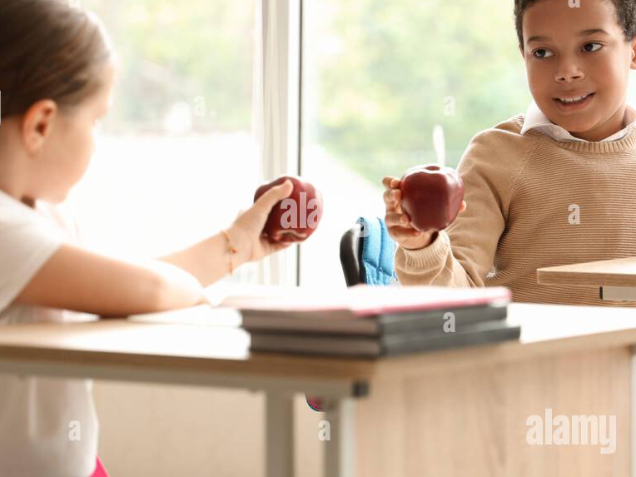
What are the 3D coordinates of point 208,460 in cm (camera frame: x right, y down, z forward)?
(-34, 70, 444)

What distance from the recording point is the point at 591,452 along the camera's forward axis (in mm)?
2022

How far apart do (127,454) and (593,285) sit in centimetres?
257

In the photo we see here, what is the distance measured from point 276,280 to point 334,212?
31 centimetres

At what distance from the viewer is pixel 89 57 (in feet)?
6.29

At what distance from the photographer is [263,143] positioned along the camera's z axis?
445 cm

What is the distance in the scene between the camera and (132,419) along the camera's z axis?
4532 mm

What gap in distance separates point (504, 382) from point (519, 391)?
4 cm

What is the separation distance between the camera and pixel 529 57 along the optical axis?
9.07 feet

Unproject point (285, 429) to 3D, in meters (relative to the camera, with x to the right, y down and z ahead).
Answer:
(-0.04, 0.21, 1.60)

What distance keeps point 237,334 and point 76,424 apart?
28 centimetres

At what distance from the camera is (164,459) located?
4507 mm

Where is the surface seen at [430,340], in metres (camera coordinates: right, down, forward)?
(0.12, 0.11, 1.53)

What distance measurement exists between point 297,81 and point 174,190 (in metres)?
0.55

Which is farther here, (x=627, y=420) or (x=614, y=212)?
(x=614, y=212)

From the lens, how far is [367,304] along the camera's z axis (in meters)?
1.49

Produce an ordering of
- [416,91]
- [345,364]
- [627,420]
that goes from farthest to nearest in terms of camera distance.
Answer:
[416,91]
[627,420]
[345,364]

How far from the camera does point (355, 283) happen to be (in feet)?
8.76

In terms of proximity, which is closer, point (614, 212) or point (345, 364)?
point (345, 364)

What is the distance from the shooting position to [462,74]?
13.7ft

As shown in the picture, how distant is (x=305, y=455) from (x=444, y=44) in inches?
51.4

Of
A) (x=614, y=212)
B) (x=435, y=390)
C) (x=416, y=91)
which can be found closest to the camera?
(x=435, y=390)

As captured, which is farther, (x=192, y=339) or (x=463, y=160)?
(x=463, y=160)
